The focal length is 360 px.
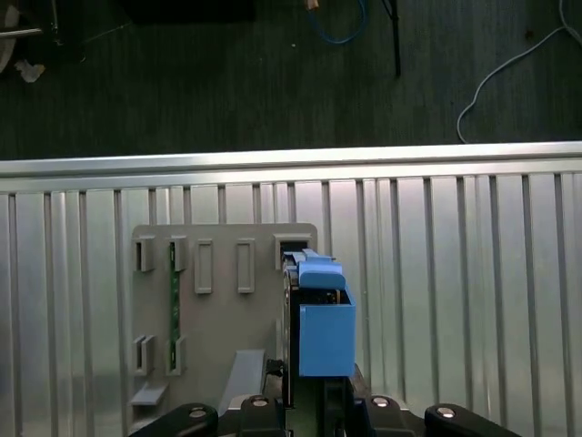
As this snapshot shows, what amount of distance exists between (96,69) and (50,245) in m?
1.056

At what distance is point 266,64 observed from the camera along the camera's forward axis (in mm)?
1232

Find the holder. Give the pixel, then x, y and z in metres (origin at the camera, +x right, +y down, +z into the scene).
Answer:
(219, 319), at (-0.080, 0.107, 0.399)

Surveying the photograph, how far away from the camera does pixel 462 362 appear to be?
16.40 inches

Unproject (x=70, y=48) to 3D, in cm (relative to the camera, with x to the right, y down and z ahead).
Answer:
(-75.4, -59.4, 121.3)

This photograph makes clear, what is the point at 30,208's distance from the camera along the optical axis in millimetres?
400

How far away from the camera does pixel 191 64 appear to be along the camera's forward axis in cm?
122.4

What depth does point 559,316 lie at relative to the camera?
0.420 m

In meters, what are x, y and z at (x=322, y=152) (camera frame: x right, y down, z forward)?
(0.035, -0.081, 0.413)

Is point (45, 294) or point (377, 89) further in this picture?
point (377, 89)

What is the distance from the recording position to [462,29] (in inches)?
50.13

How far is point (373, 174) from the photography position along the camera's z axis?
0.416m

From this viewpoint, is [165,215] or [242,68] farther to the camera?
[242,68]

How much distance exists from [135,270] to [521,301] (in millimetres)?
439

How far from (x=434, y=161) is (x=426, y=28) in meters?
1.090

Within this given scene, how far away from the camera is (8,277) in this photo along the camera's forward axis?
1.307ft

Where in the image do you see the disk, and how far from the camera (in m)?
[325,338], 0.118 m

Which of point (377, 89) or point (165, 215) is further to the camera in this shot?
point (377, 89)

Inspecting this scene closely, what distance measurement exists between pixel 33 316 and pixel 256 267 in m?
0.258
